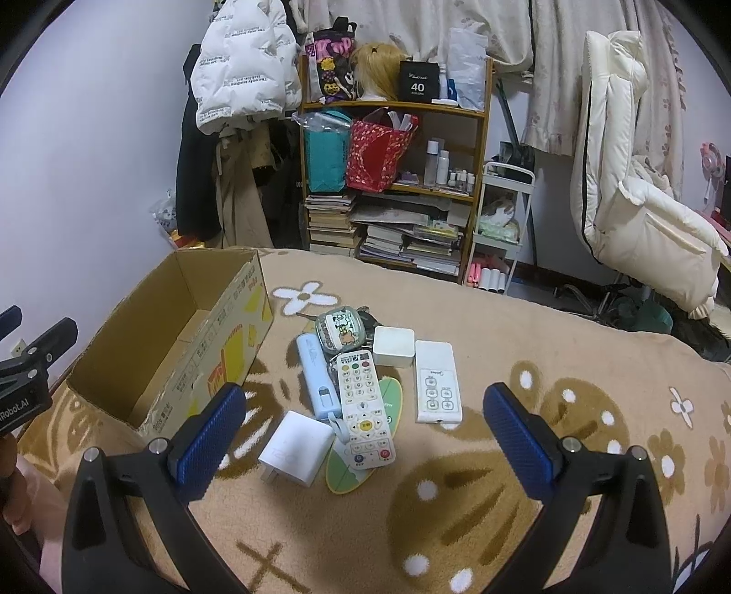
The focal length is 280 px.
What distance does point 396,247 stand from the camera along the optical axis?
1.15 metres

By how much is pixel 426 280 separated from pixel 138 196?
3.892 feet

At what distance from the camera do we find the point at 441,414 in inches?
10.52

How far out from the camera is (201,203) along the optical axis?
0.92 m

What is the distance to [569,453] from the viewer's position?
57 mm

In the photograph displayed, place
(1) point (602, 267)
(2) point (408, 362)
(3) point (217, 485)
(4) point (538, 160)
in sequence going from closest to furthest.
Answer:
1. (3) point (217, 485)
2. (2) point (408, 362)
3. (4) point (538, 160)
4. (1) point (602, 267)

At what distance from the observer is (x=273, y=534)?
0.17 m

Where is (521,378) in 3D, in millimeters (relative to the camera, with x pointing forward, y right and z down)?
(314, 200, 96)

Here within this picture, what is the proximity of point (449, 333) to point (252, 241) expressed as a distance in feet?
3.33

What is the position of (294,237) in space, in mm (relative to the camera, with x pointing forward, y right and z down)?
(1238, -324, -302)

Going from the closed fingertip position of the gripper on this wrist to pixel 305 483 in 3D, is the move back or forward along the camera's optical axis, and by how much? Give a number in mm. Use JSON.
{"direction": "forward", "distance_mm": 77}

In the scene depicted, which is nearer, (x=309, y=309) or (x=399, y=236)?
(x=309, y=309)

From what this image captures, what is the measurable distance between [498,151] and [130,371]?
4.476 ft

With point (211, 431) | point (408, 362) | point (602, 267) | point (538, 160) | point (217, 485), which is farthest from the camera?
point (602, 267)

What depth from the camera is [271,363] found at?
328mm

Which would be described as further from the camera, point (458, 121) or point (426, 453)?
point (458, 121)

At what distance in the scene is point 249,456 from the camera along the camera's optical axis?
0.23 m

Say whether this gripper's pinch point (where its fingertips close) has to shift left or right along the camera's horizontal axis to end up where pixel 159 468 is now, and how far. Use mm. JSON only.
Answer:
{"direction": "left", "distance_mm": 57}

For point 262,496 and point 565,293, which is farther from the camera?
point 565,293

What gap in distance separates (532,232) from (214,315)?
1354 mm

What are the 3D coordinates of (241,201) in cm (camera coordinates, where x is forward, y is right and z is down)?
(103.0, -50.8, -41.9)

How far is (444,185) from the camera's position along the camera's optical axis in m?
1.01

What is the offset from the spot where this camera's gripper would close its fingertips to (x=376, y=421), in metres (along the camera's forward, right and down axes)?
(0.123, 0.010, 0.075)

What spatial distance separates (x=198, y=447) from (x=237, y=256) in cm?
29.7

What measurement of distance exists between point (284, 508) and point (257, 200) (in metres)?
1.10

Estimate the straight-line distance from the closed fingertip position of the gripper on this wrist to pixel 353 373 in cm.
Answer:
18.1

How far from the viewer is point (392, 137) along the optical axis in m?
0.82
